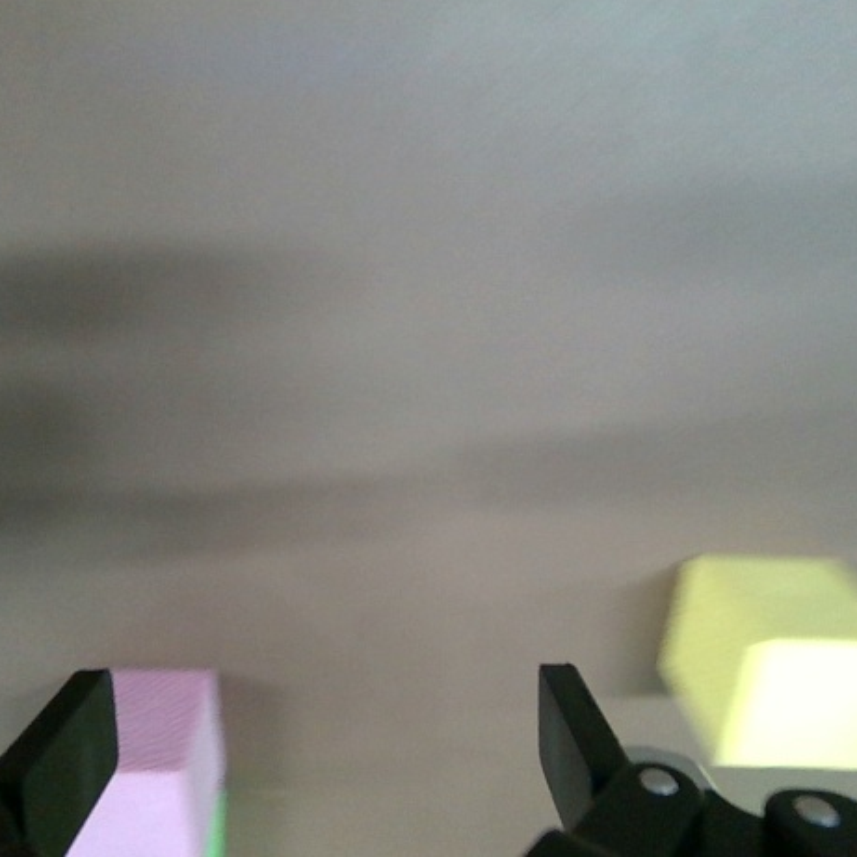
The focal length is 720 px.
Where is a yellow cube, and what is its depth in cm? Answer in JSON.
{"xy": [792, 666], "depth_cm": 26.2}
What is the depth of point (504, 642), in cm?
32.5
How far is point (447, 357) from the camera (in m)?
0.28
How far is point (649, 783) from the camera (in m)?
0.10
